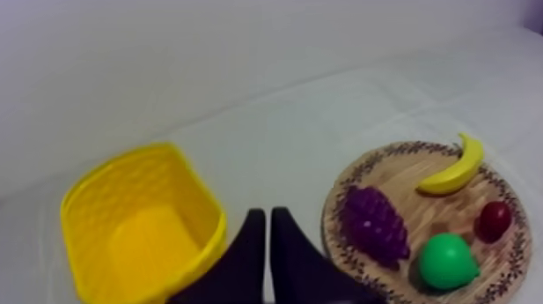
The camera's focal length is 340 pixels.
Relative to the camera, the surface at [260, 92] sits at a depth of seventy-three centimetres.
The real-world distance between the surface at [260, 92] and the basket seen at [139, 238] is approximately forty centimetres.
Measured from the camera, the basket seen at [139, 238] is forty-eight centimetres away.
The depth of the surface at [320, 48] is seventy-two centimetres.
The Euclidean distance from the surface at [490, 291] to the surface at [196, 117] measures sixty-two centimetres.
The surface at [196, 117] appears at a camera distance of seventy centimetres.
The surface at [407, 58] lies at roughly eighty-two centimetres from the camera.
